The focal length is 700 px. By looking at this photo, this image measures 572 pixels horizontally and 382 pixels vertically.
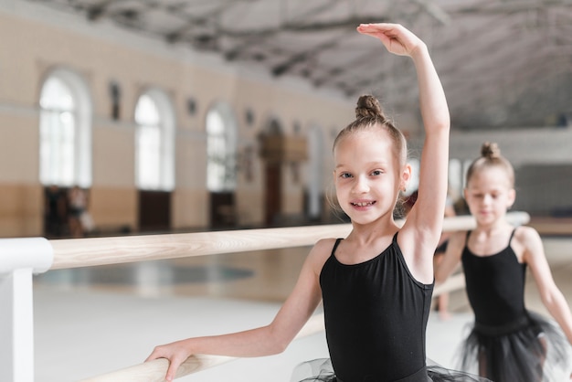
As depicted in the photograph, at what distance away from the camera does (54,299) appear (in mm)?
6523

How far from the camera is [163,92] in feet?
56.4

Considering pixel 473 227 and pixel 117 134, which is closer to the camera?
pixel 473 227

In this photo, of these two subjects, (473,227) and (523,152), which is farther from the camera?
(523,152)

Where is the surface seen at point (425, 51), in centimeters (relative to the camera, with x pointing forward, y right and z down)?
(147, 29, -29)

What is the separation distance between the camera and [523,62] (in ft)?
75.3

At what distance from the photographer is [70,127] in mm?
14625

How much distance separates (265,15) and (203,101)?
312 centimetres

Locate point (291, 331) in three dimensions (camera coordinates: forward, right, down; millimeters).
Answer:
(1610, 12, 325)

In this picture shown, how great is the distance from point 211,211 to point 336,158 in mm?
18195

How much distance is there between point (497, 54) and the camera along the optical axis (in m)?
22.0

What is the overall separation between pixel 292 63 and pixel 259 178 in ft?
12.2

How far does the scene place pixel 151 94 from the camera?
17000mm

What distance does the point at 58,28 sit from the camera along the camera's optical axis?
1413 centimetres

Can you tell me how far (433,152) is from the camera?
4.87 ft

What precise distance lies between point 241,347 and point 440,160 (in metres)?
0.60

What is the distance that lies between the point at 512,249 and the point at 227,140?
1785cm

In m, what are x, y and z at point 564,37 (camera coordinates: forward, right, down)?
(20.11, 8.04, -4.42)

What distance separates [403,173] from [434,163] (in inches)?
3.6

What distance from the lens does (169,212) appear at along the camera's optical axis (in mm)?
17984

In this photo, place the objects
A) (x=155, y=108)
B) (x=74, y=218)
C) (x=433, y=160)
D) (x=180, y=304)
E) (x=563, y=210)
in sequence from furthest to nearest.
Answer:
(x=563, y=210), (x=155, y=108), (x=74, y=218), (x=180, y=304), (x=433, y=160)

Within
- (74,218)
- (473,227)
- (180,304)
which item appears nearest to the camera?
(473,227)

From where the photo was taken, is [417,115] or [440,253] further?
[417,115]
